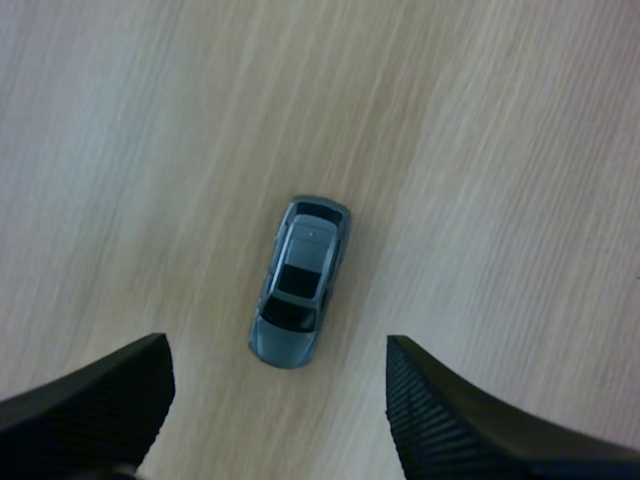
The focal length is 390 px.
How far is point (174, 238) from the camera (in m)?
0.155
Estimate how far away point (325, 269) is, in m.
0.139
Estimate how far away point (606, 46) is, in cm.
15.9
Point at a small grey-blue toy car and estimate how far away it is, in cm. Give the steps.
Pixel: (300, 281)
Edges: (274, 365), (323, 199)
Size in pixels = √((323 - 274)² + (365 - 199)²) = 173 px
Real size ≈ 6.7 cm
Distance from the camera = focal length · real size / size in pixels = 390 · 6.7 / 173 = 15.1 cm
